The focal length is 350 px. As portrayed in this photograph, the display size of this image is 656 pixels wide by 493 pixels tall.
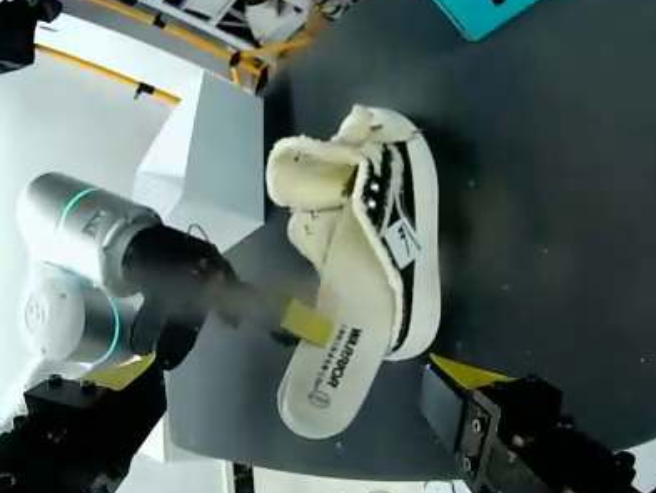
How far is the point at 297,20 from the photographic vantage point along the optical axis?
2096mm

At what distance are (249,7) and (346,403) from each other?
8.774ft

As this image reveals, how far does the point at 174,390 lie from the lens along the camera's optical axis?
2.173 ft

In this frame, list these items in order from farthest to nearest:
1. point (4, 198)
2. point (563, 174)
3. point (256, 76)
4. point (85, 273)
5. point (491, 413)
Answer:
point (256, 76), point (4, 198), point (85, 273), point (563, 174), point (491, 413)

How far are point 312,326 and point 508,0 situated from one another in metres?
0.376

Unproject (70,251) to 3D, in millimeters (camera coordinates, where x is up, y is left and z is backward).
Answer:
(-6, 253, -282)

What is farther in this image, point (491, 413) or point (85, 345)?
point (85, 345)

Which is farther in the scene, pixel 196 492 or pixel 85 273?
pixel 196 492

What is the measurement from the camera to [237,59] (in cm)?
192.3

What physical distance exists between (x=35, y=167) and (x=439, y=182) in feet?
5.891

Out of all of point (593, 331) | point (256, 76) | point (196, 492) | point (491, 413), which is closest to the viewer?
point (491, 413)

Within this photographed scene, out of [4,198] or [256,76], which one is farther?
[256,76]

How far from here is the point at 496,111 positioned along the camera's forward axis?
0.295 metres

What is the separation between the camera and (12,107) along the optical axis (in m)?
1.195

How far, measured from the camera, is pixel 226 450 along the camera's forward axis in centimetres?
47.5

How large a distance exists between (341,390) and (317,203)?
0.165 meters

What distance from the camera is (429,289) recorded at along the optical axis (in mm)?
289

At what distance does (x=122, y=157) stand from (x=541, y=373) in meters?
1.944

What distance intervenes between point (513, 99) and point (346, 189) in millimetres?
189

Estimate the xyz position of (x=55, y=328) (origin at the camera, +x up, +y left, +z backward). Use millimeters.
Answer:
(-86, 275, -274)

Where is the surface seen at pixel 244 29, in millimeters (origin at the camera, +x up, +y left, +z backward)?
(1692, 617, -2318)

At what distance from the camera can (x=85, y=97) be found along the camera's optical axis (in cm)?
153.0

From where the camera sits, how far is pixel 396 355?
0.924 feet
